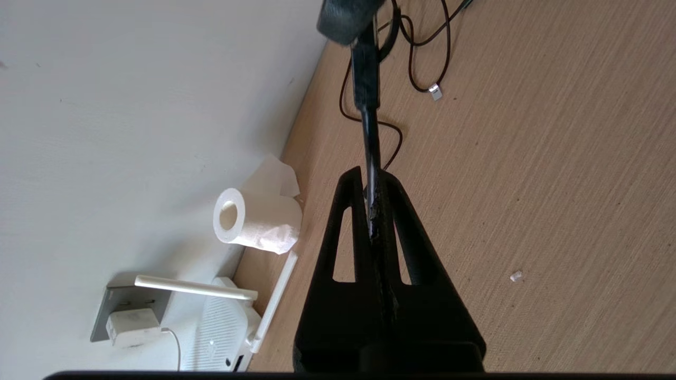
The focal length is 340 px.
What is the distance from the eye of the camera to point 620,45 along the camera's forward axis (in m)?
0.28

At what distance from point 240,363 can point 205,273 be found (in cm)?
15.0

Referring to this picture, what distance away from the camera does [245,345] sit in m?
0.51

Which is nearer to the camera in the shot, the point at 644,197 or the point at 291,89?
the point at 644,197

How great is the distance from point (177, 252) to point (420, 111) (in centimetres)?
39.6

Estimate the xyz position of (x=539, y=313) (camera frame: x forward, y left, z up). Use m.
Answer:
(0.289, -0.167, -0.101)

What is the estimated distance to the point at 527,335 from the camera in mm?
293

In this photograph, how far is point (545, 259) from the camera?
29.2 centimetres

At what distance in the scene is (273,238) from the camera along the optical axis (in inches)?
18.56

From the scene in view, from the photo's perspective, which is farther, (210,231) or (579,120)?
(210,231)

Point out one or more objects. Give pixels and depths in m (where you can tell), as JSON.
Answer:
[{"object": "ethernet cable", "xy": [371, 143]}, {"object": "toilet-paper roll", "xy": [256, 218], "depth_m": 0.442}]

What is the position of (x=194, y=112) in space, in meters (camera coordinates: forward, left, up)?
(0.447, 0.191, 0.106)

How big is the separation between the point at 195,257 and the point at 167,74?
27.0 cm

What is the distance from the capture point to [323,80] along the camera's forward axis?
511 mm

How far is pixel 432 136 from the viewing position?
37.9 centimetres

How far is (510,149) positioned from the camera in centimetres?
32.3

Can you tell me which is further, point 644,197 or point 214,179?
point 214,179

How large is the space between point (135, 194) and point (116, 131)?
8.4cm
